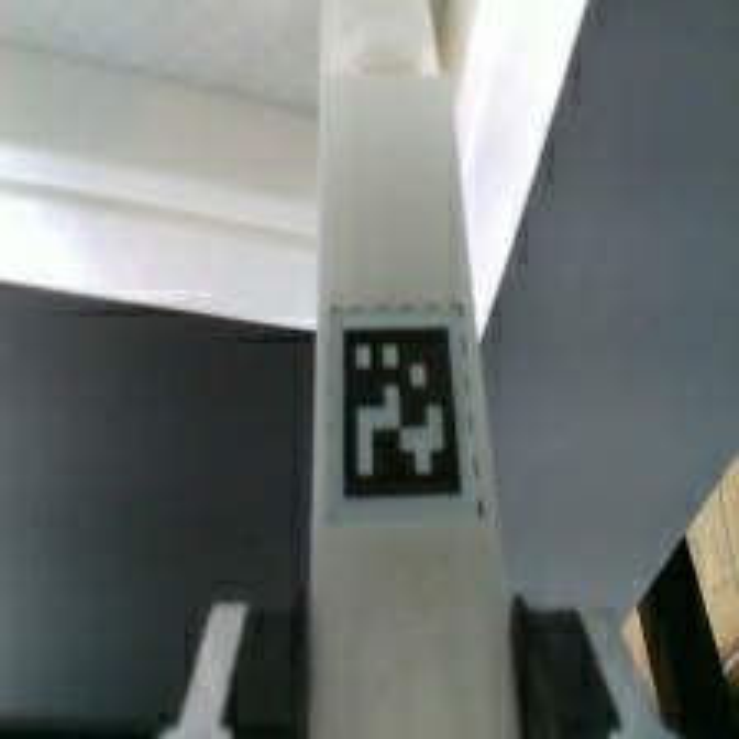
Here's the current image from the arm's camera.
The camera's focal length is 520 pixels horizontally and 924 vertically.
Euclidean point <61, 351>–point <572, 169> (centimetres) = 20.0
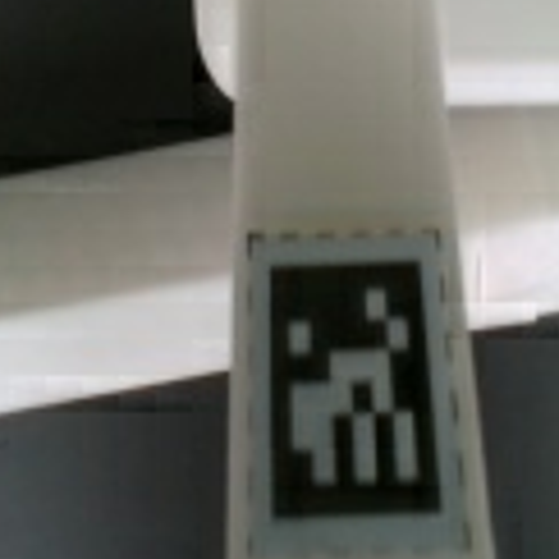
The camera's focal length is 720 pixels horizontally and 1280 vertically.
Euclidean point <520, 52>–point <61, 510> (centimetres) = 18.3
